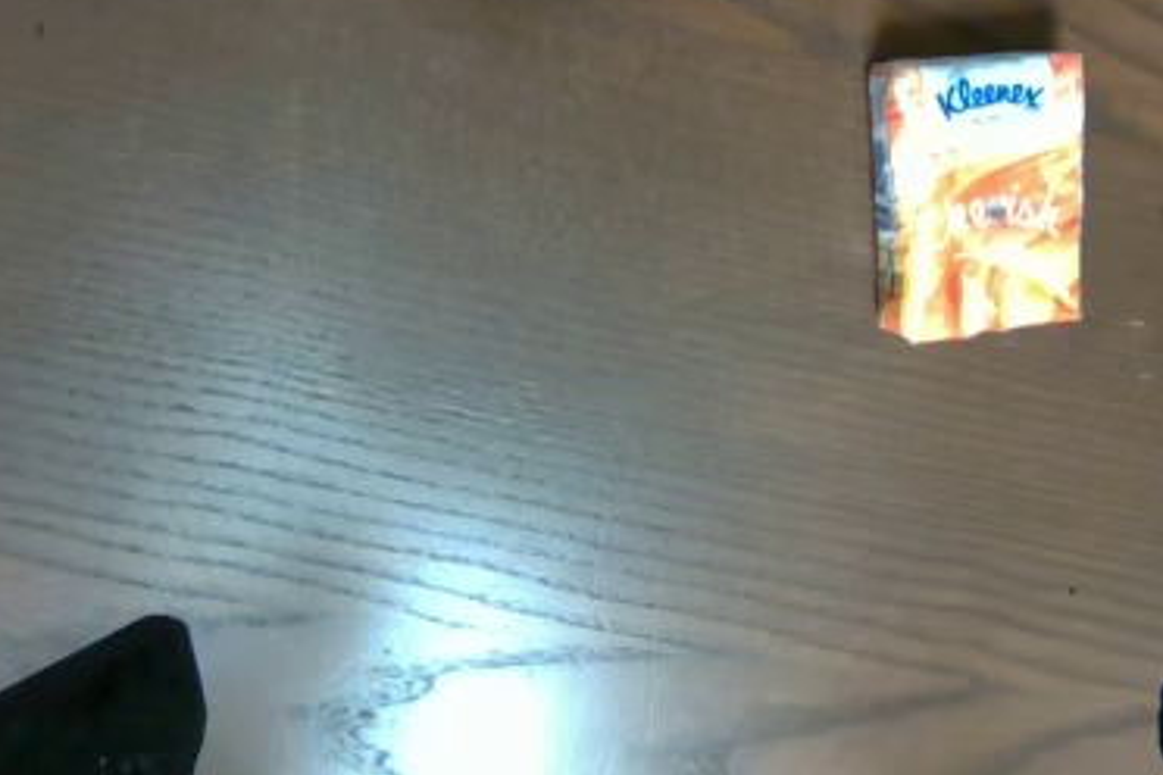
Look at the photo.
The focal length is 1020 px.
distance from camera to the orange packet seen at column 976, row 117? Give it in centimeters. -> The depth is 26.1 cm.
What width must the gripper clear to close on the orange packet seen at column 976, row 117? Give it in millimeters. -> Maybe 56 mm.
